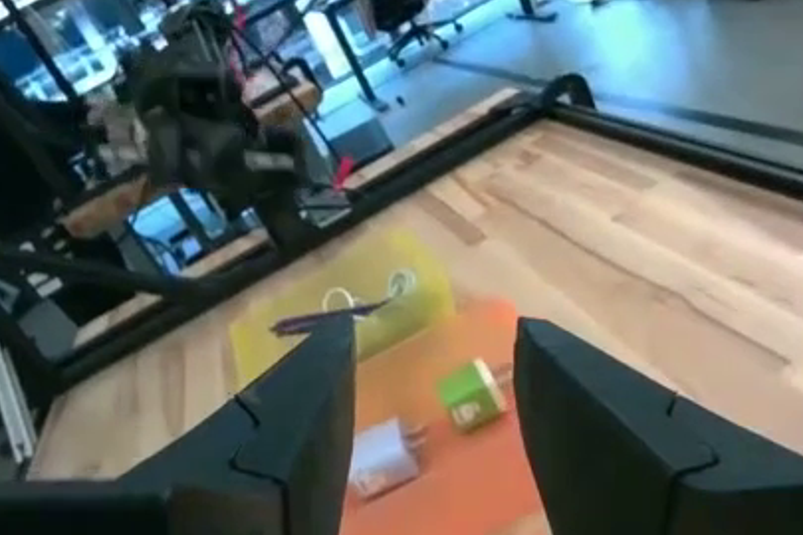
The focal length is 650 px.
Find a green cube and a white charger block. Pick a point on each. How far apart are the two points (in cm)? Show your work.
Green cube: pixel (474, 403), depth: about 44.2 cm
White charger block: pixel (381, 464), depth: about 42.7 cm
Gap across the image: about 7.4 cm
Depth gap = 44.2 - 42.7 = 1.5 cm
Total distance = sqrt(gap across the image^2 + depth gap^2) = sqrt(7.4^2 + 1.5^2) = 7.6 cm
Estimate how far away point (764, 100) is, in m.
2.424
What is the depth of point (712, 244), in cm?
49.9
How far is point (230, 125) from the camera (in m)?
0.590
